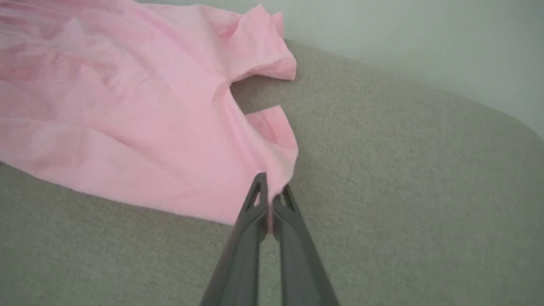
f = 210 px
What depth would a depth sensor at the camera report for pixel column 143, row 103 (meters)?
~0.199 metres
What depth would a depth sensor at the camera report for pixel column 451, row 176 (meters)?
~0.218 metres
What depth would a depth sensor at the camera report for pixel column 358, row 145 (meters)?
~0.217 metres
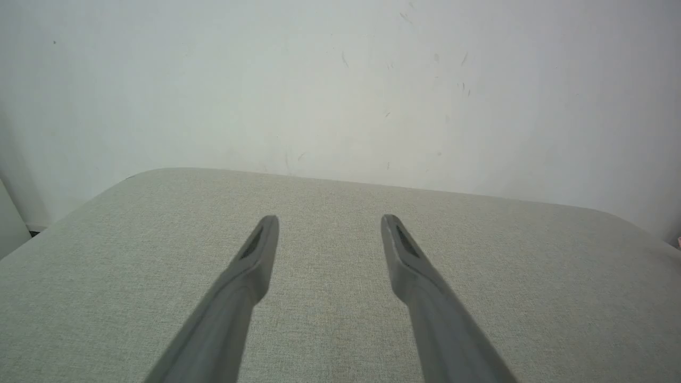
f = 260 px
What depth would a depth sensor at the camera report for pixel column 515, row 264 (meters)?
~0.321 metres
What depth would a depth sensor at the camera report for pixel column 385, row 80 (meters)?
~0.583 metres
What depth would a depth sensor at the camera report for pixel column 327, row 38 (meters)?
~0.544 metres
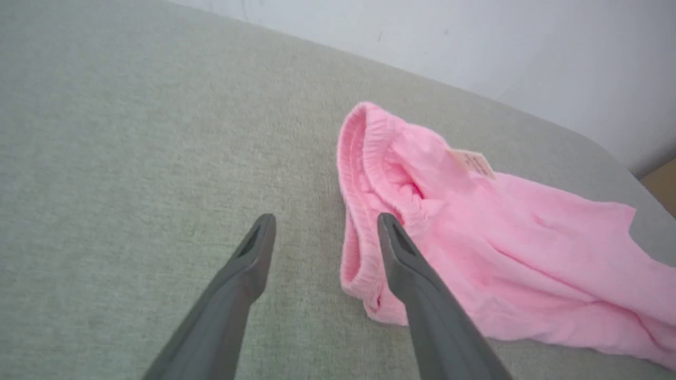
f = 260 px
What depth would a depth sensor at the camera report for pixel column 560, row 129 (meters)?
~0.460 metres
What depth would a depth sensor at the camera report for pixel column 99, row 339 (meters)?
~0.109 metres
What depth would a depth sensor at the camera report for pixel column 627, row 224 (meters)?
~0.255 metres
